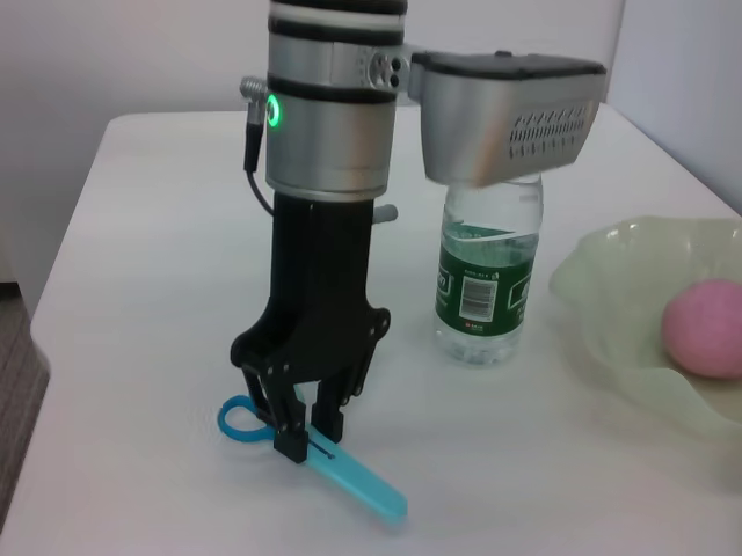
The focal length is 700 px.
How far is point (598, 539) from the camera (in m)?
0.36
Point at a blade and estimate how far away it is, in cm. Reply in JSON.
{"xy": [361, 485], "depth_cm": 37.3}
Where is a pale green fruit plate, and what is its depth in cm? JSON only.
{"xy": [625, 312], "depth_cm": 49.9}
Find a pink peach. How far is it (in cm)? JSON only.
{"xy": [704, 329], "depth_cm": 43.3}
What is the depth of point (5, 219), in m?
0.87
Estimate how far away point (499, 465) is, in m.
0.40
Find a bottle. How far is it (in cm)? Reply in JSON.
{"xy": [488, 285], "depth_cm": 42.5}
